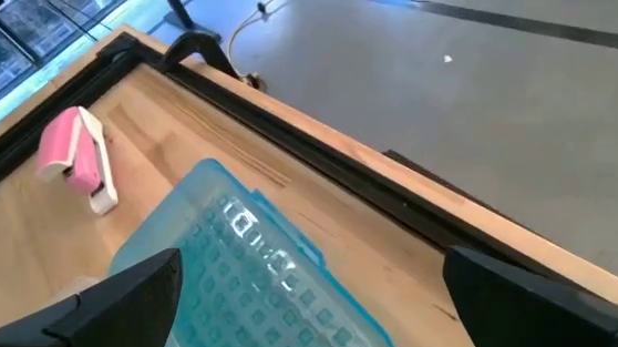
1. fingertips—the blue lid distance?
15.7 cm
